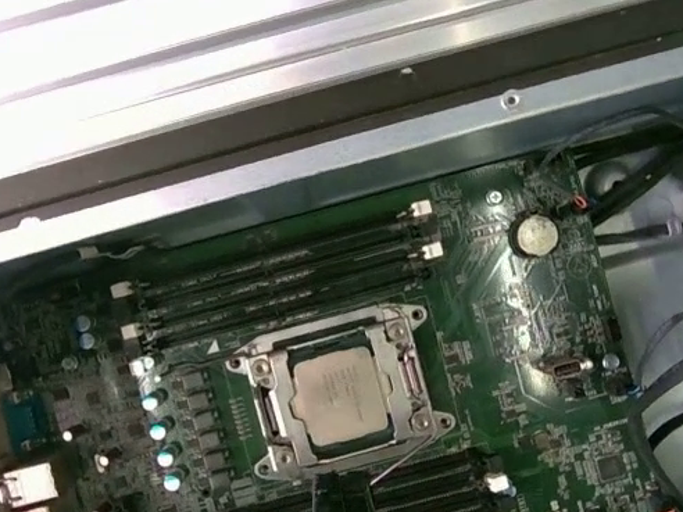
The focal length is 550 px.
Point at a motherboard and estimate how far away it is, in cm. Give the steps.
Pixel: (418, 336)
Edges: (11, 378), (629, 378)
Apparent size = 629 - 11 = 618 px
Real size ≈ 30.2 cm
Distance from the camera = focal length · real size / apparent size = 550 · 30.2 / 618 = 26.9 cm
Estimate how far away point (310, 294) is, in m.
0.274
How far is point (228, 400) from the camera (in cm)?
27.6
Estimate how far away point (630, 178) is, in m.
0.279
